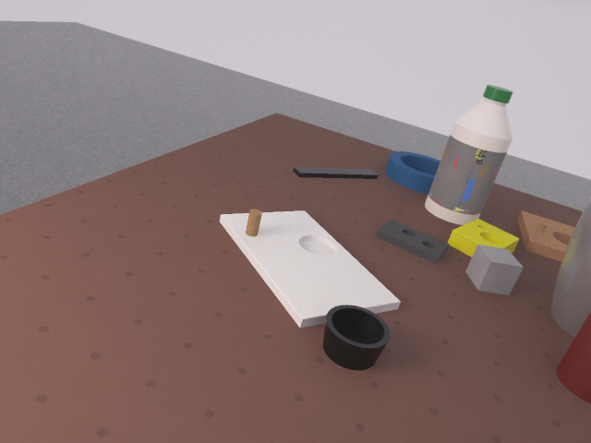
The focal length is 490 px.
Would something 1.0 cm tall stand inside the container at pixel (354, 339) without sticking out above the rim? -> Yes.
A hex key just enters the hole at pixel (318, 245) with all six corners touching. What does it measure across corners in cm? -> 3.7 cm.
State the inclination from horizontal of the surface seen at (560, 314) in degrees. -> 73 degrees.
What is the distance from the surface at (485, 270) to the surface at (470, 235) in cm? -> 8.1 cm.
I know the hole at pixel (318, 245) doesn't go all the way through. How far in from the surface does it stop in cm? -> 0.5 cm.
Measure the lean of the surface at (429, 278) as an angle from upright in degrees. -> 90 degrees.
